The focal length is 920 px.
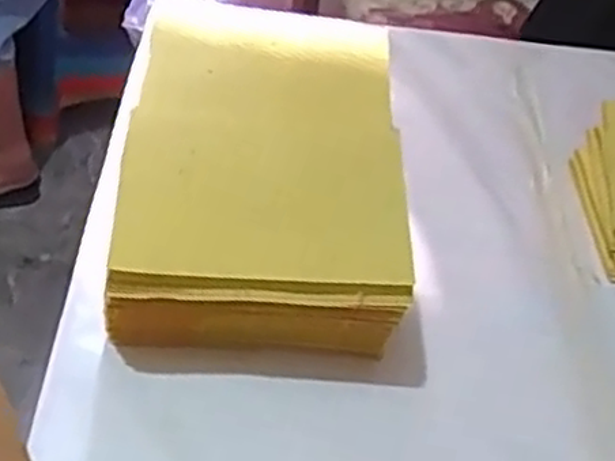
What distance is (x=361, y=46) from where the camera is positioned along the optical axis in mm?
625

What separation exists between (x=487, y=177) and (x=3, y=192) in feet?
4.96

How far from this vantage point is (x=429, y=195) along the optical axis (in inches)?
25.14

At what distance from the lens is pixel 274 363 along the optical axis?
0.52m

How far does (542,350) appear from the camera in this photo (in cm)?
57.4

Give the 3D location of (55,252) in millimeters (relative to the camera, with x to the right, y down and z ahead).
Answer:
(-510, 44, 1828)

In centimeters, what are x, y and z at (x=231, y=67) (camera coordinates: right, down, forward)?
(-4.9, -10.6, 59.0)

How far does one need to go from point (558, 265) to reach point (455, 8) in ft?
2.54

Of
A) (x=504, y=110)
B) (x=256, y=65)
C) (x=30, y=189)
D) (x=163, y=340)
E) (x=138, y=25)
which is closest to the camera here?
(x=163, y=340)

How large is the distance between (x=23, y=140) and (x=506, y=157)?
143.5 centimetres

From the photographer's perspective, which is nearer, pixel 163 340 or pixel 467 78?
pixel 163 340

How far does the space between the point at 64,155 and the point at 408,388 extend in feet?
5.39

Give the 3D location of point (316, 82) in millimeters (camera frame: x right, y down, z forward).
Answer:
(6, -95, 585)

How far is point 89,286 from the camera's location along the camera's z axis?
526 mm

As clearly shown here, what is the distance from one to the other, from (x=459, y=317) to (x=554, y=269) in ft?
0.29

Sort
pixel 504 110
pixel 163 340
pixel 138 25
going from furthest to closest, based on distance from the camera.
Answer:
pixel 138 25 > pixel 504 110 > pixel 163 340

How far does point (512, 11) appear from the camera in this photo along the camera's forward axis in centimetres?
130.4

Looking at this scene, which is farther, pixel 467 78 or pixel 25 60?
pixel 25 60

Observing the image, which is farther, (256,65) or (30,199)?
(30,199)

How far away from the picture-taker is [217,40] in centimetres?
59.6

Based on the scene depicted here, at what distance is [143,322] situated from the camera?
1.639 ft

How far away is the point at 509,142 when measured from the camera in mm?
708

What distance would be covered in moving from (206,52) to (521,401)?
292 mm
